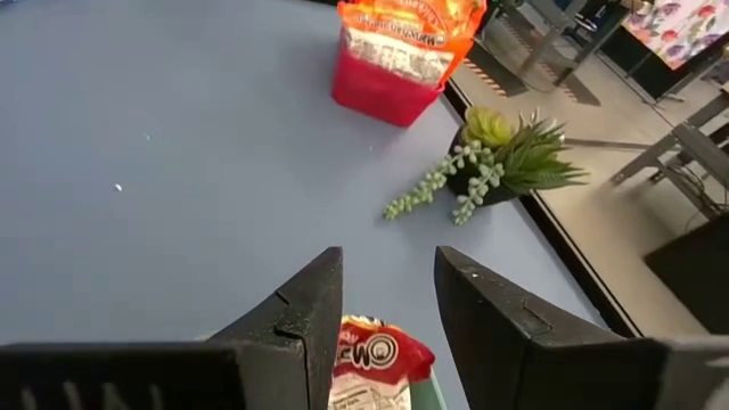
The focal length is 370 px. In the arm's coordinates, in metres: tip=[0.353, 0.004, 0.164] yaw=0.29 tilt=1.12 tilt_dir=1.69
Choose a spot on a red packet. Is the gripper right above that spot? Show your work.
Red packet: pixel (370, 355)
Going straight down, the gripper lands at: (285, 404)
Gap right in the image ≈ 0.019 m
Gap up in the image ≈ 0.001 m
Image right, in the arm's axes = (cos(yaw), sin(yaw)) = (cos(0.29), sin(0.29)) = (0.958, 0.286)
Image up, in the arm's axes = (-sin(yaw), cos(yaw)) = (-0.286, 0.958)
Move = gap right * image right + gap up * image up = 0.019 * (0.958, 0.286) + 0.001 * (-0.286, 0.958) = (0.018, 0.006) m
New position = tip + move = (0.353, 0.004) + (0.018, 0.006) = (0.371, 0.010) m
Length of the move = sqrt(0.018^2 + 0.006^2) = 0.019 m
Lined up (within 0.02 m)? 0.019 < 0.02, so yes
